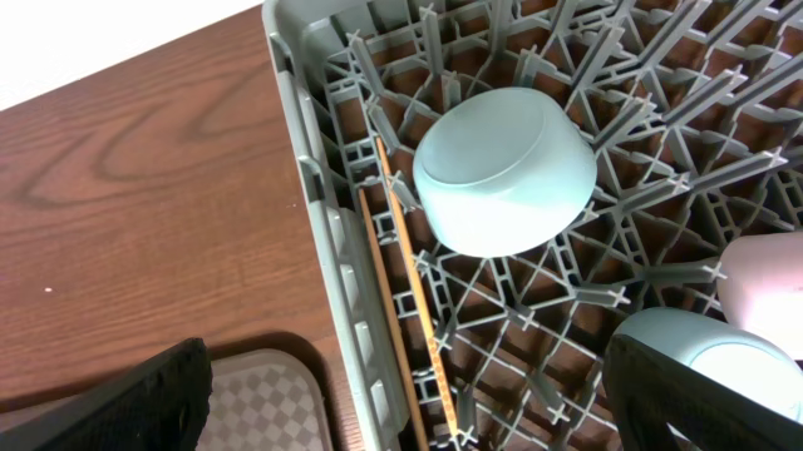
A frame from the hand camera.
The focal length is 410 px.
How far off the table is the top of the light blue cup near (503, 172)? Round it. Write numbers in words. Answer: twelve centimetres
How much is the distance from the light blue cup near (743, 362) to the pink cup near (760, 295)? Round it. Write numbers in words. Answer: six centimetres
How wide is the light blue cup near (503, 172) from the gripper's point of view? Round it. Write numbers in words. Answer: ten centimetres
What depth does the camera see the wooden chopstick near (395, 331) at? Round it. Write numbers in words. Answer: thirty-two centimetres
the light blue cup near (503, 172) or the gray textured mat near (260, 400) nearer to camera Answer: the light blue cup
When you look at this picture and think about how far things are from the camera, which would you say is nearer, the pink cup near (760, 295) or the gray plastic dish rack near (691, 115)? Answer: the pink cup
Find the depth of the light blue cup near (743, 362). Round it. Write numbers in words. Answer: eighteen centimetres
